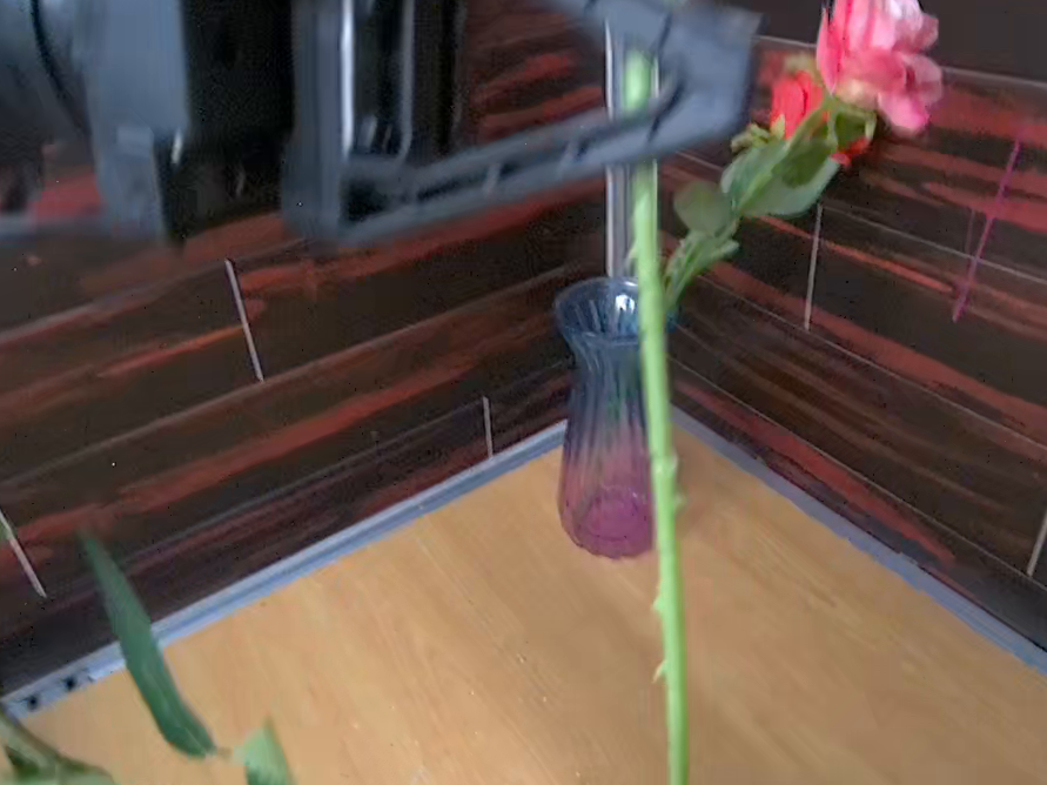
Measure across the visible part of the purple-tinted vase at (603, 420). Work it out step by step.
Actual span ≈ 23.5 cm
Edge pixels: (600, 279), (607, 556)
Apparent span = √((607 - 600)² + (556 - 279)²) = 277 px
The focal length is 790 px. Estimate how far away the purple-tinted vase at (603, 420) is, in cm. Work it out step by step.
Depth = focal length × actual span / apparent span = 790 × 23.5 / 277 = 67.0 cm
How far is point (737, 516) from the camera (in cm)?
75.7
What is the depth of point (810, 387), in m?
0.73
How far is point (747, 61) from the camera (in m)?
0.13
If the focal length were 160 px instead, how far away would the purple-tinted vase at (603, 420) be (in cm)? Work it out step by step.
Depth = focal length × actual span / apparent span = 160 × 23.5 / 277 = 13.6 cm
